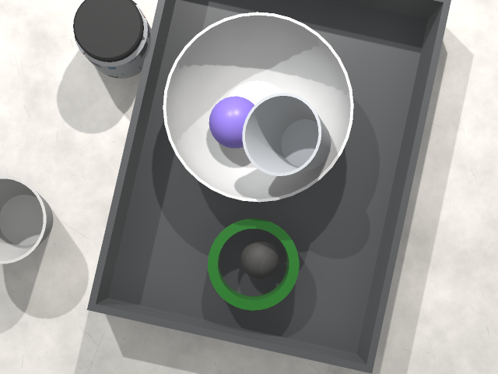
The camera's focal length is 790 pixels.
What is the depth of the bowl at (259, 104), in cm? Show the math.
Actual size ≈ 19.6 cm
Opposite edges: (191, 173), (324, 40)
Size in the image = √((324 − 191)² + (173 − 40)²) = 188 px
Distance from the camera = focal length × actual size ÷ size in the image = 790 × 19.6 ÷ 188 = 82.4 cm
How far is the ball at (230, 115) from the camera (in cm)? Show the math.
Actual size ≈ 5.3 cm
Opposite edges: (222, 145), (235, 97)
Size in the image = √((235 − 222)² + (145 − 97)²) = 50 px
Distance from the camera = focal length × actual size ÷ size in the image = 790 × 5.3 ÷ 50 = 83.7 cm
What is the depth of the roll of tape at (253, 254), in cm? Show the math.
Actual size ≈ 9.6 cm
Opposite edges: (253, 219), (253, 309)
Size in the image = 309 − 219 = 90 px
Distance from the camera = focal length × actual size ÷ size in the image = 790 × 9.6 ÷ 90 = 84.3 cm
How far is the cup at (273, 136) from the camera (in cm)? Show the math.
Actual size ≈ 8.5 cm
Opposite edges: (243, 144), (323, 123)
Size in the image = √((323 − 243)² + (144 − 123)²) = 83 px
Distance from the camera = focal length × actual size ÷ size in the image = 790 × 8.5 ÷ 83 = 80.9 cm
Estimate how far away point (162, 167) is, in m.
0.889
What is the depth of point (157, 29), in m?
0.823
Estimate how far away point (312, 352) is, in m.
0.811
